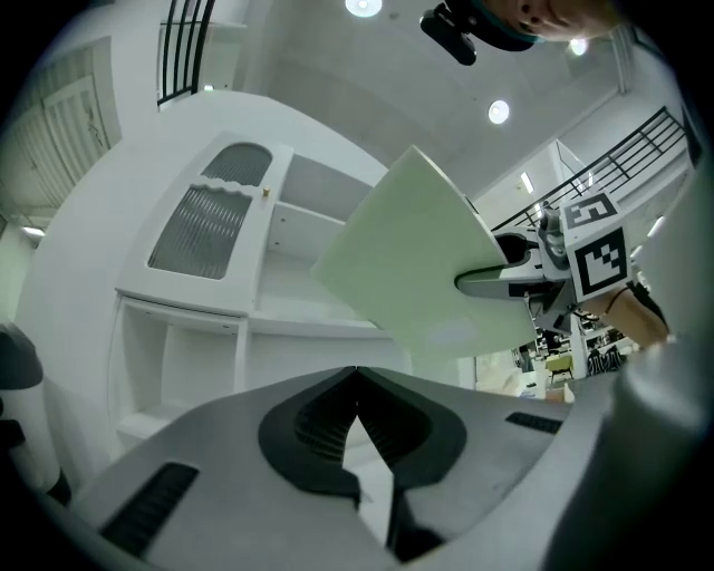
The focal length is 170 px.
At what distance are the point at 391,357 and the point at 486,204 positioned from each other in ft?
19.676

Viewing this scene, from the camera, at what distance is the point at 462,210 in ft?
0.462

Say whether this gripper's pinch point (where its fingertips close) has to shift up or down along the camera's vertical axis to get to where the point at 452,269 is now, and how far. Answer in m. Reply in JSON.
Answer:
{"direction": "up", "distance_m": 0.071}

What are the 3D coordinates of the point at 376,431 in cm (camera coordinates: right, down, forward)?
(1.2, 9.1, 8.5)

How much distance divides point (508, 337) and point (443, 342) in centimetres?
10.9

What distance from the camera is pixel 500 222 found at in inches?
182.51

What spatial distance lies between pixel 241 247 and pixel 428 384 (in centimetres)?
39.6

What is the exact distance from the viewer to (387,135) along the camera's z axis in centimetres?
323.0

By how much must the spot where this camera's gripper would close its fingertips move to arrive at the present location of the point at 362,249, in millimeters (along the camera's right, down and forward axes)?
(-2, -99, 107)

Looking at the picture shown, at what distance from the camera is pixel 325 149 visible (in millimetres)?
1135

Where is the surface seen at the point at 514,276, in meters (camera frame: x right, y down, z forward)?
(0.157, -0.008, 0.132)

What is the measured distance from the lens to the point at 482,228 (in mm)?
144

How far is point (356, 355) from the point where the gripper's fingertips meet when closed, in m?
0.569

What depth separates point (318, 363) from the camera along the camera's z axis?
550 millimetres

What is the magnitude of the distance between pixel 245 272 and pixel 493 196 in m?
6.297

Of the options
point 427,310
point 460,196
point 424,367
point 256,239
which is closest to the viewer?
point 460,196

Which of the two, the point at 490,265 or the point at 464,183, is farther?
the point at 464,183

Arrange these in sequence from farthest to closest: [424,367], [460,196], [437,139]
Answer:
[437,139], [424,367], [460,196]

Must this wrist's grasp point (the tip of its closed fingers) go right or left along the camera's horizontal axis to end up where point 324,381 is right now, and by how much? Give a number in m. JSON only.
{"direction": "left", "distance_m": 0.026}

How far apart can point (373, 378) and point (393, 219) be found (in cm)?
15.3

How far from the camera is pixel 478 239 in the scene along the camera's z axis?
0.151 m

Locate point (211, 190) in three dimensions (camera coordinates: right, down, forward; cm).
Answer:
(-37.5, -24.3, 31.9)

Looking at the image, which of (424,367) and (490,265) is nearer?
(490,265)

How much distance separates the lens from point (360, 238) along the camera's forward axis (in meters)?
0.206

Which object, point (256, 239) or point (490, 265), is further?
point (256, 239)

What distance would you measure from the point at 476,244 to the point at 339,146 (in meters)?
1.678

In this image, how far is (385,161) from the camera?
3.809 meters
